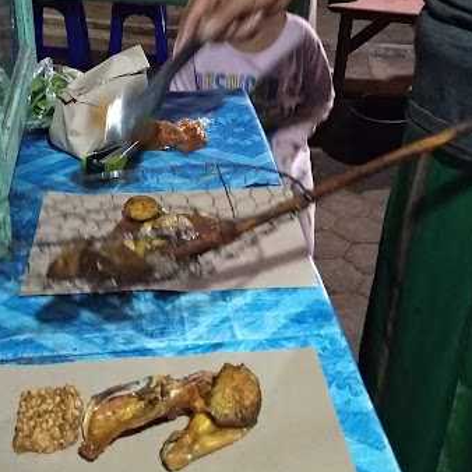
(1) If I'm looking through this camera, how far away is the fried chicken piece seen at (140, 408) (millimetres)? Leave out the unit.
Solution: 802
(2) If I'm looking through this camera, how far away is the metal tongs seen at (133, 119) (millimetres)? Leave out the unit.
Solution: 1081
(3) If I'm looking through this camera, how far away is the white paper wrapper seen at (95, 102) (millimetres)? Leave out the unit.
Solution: 1168
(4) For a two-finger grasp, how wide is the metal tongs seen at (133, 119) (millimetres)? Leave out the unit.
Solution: 55
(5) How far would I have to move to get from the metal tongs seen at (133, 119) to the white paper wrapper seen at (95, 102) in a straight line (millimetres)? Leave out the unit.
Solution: 106
